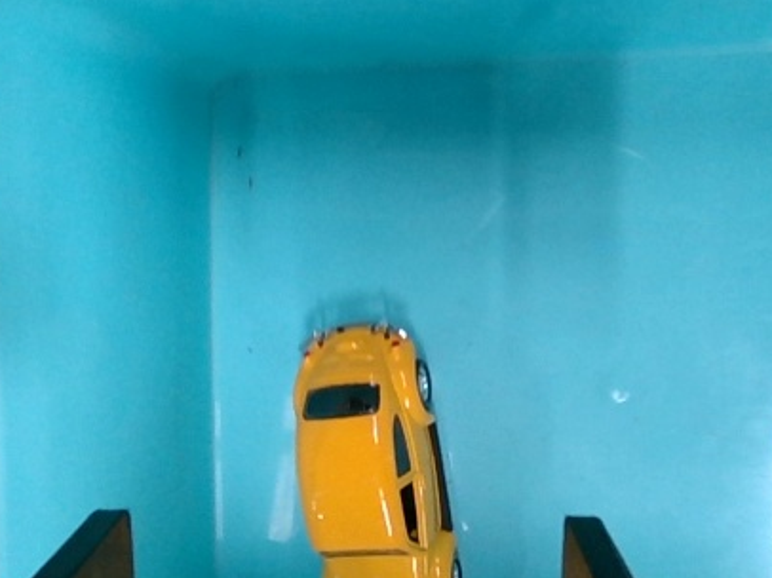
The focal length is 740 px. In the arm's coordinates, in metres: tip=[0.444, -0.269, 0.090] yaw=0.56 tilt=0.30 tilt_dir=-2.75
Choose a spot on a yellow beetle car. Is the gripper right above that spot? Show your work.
Yellow beetle car: pixel (369, 461)
Going straight down, the gripper lands at: (450, 417)
Offset right in the image: about -0.018 m
Offset up in the image: about -0.006 m
Image right, in the arm's axes = (cos(yaw), sin(yaw)) = (cos(0.56), sin(0.56)) = (0.847, 0.531)
Image up, in the arm's axes = (-sin(yaw), cos(yaw)) = (-0.531, 0.847)
Move = offset right * image right + offset up * image up = -0.018 * (0.847, 0.531) + (-0.006) * (-0.531, 0.847) = (-0.012, -0.015) m
Target = tip + move = (0.444, -0.269) + (-0.012, -0.015) = (0.432, -0.284) m
Length of the move = sqrt((-0.012)^2 + (-0.015)^2) = 0.019 m
Lined up (within 0.02 m)? 0.019 < 0.02, so yes
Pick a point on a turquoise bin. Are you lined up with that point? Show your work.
Turquoise bin: pixel (653, 147)
Going straight down, the gripper lands at: (450, 417)
Offset right in the image: about 0.067 m
Offset up in the image: about 0.091 m
Image right, in the arm's axes = (cos(yaw), sin(yaw)) = (cos(0.56), sin(0.56)) = (0.847, 0.531)
Image up, in the arm's axes = (-sin(yaw), cos(yaw)) = (-0.531, 0.847)
Move = offset right * image right + offset up * image up = 0.067 * (0.847, 0.531) + 0.091 * (-0.531, 0.847) = (0.008, 0.113) m
Target = tip + move = (0.444, -0.269) + (0.008, 0.113) = (0.452, -0.156) m
Length of the move = sqrt(0.008^2 + 0.113^2) = 0.113 m
Lined up (within 0.02 m)? 0.113 >= 0.02, so no
